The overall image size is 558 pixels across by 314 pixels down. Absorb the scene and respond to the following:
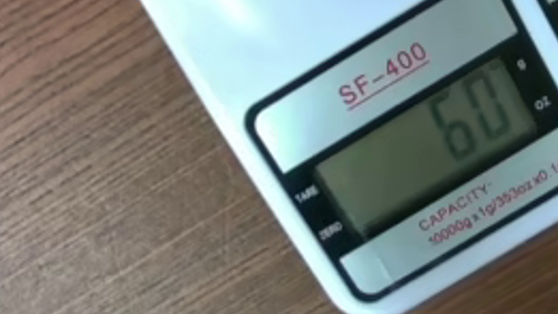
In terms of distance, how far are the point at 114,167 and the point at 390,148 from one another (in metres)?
0.076

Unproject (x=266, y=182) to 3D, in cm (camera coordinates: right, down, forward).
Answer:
(-0.2, 0.6, 16.8)

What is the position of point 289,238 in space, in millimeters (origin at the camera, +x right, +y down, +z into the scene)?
(3, 22, 187)

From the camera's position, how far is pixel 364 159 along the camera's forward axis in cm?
16.4

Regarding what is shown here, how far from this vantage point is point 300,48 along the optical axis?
16.4cm

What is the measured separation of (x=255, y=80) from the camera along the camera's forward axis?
0.166 meters

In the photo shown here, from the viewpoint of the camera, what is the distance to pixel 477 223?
0.529 ft

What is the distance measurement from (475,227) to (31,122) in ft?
0.394

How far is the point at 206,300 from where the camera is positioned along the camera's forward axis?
0.192 metres

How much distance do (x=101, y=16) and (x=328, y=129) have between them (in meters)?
0.071

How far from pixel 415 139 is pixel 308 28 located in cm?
3.5

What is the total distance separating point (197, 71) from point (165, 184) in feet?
0.127

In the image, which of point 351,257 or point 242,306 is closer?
point 351,257

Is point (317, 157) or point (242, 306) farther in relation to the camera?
point (242, 306)

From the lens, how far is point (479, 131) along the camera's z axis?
0.522ft

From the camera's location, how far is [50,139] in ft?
0.654

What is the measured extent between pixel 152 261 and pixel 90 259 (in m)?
0.017

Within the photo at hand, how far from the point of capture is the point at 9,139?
202 millimetres

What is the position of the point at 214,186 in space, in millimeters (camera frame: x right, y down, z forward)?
(-16, 8, 191)

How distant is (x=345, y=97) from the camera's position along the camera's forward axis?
0.163m
